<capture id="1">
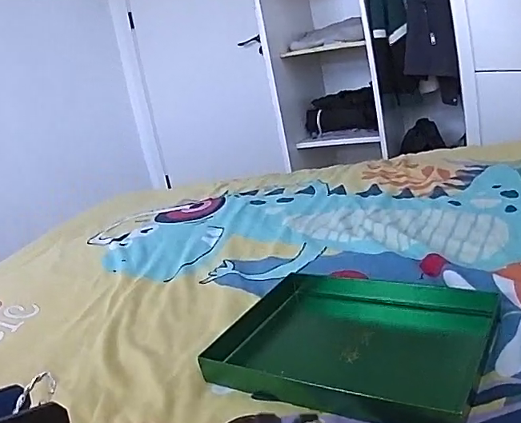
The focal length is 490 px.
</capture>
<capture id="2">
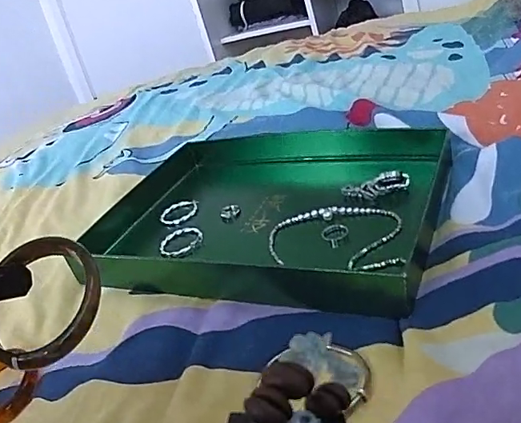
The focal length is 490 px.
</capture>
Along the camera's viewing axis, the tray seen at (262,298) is 33cm out.
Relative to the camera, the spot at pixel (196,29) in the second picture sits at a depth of 232cm.
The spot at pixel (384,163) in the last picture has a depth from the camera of 47cm.
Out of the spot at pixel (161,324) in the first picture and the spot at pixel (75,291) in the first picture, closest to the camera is the spot at pixel (161,324) in the first picture.
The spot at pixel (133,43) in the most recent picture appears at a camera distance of 246cm.
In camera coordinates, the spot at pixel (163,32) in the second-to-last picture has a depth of 265cm.
